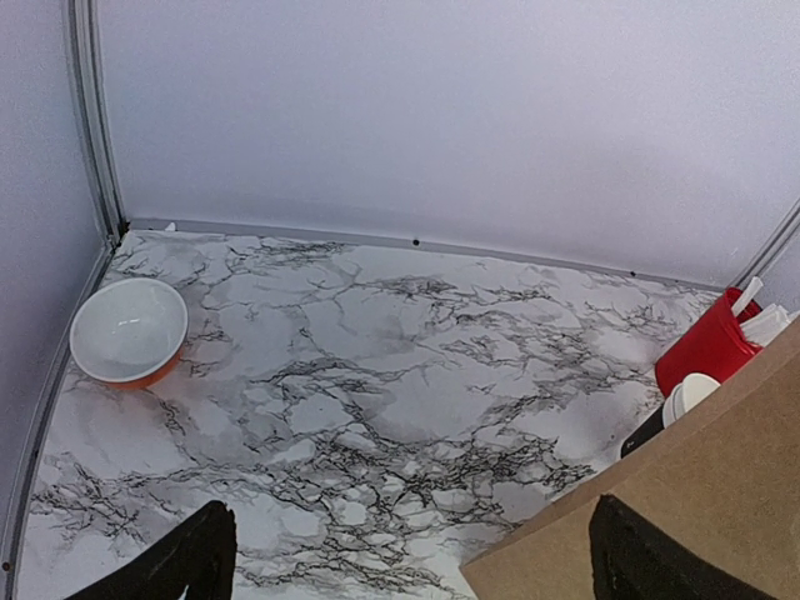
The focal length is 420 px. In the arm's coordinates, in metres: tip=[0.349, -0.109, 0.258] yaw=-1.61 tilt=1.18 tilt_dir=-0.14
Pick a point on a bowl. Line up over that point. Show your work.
Bowl: at (129, 328)
Going straight down, the gripper lands at: (333, 590)
Error right in the image ≈ -0.227 m
Error up in the image ≈ 0.201 m
Image right, in the arm's axes = (cos(yaw), sin(yaw)) = (cos(-1.61), sin(-1.61)) = (-0.039, -0.999)
Image up, in the arm's axes = (-sin(yaw), cos(yaw)) = (0.999, -0.039)
Move = error right × image right + error up × image up = -0.227 × (-0.039, -0.999) + 0.201 × (0.999, -0.039) = (0.210, 0.219) m
New position = tip + move = (0.349, -0.109) + (0.210, 0.219) = (0.559, 0.110) m
Length of the move = √(0.210² + 0.219²) = 0.303 m
Already lined up (within 0.02 m)? 0.303 ≥ 0.02, so no
